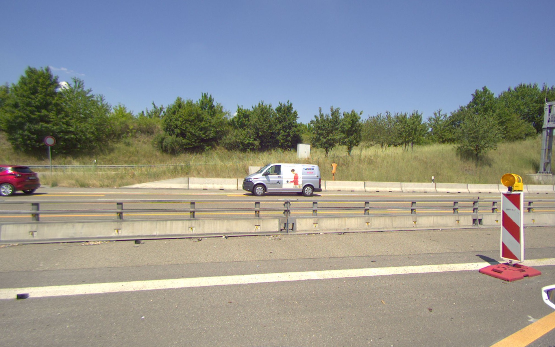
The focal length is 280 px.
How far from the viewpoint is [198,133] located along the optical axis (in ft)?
127

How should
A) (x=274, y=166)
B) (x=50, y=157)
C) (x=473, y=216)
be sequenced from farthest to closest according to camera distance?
1. (x=50, y=157)
2. (x=274, y=166)
3. (x=473, y=216)

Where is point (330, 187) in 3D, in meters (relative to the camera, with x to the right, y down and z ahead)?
(3.18, 0.69, 17.73)

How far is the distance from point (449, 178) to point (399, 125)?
32.6ft

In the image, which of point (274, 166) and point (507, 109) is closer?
point (274, 166)

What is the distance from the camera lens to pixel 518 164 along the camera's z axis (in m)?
34.0

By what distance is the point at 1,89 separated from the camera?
107 ft

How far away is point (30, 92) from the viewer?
30.9 m

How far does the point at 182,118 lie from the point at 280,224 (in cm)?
3546

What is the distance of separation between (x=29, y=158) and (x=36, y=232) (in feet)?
112

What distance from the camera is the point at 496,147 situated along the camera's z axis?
3806 cm

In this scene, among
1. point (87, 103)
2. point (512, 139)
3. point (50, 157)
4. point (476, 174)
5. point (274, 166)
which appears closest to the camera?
point (274, 166)

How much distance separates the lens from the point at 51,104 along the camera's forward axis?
31669 mm

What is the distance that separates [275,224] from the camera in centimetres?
689

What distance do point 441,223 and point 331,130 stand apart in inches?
914

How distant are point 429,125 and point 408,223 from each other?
40.2m

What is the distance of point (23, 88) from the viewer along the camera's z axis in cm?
3048

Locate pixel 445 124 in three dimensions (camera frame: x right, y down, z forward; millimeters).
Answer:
(25181, -7453, 43096)

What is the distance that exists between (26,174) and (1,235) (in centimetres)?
1058

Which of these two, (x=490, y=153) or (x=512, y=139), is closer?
(x=490, y=153)

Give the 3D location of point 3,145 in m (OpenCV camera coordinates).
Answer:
(-30.09, -3.09, 30.97)

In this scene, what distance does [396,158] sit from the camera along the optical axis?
31.2 meters

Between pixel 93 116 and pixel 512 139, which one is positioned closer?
pixel 93 116
